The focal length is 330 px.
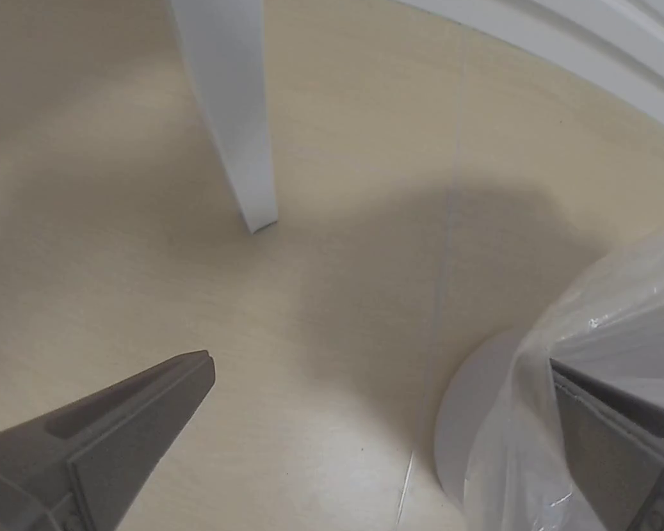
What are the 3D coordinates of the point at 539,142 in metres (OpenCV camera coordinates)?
(0.245, -0.137, 0.328)

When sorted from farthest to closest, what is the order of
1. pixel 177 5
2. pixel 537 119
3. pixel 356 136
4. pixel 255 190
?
pixel 537 119 > pixel 356 136 > pixel 255 190 > pixel 177 5

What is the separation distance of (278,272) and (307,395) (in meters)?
0.098

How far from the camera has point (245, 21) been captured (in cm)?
7.5

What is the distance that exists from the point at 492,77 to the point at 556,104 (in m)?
0.102

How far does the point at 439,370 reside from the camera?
26.9 cm

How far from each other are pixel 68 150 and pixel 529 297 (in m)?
0.464

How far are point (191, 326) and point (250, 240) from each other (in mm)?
82

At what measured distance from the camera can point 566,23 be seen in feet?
0.940

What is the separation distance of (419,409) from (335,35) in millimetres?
387

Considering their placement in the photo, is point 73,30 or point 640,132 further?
point 640,132

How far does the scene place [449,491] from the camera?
0.250 meters

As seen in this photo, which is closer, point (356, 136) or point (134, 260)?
point (134, 260)

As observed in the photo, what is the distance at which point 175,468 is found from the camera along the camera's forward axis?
23.2 cm

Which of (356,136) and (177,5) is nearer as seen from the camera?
(177,5)

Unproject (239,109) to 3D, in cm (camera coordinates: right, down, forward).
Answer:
(-3.5, -5.6, 11.2)

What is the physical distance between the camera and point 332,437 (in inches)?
9.87

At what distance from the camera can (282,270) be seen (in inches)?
10.51

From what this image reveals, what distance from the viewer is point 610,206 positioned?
32.7 cm

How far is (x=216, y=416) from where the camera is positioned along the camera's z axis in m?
0.243

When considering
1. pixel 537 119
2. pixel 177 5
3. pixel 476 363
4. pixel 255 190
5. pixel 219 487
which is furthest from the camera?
pixel 537 119

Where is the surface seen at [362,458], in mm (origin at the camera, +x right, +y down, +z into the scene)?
(22, 153, 250)

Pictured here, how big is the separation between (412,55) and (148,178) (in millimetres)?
311
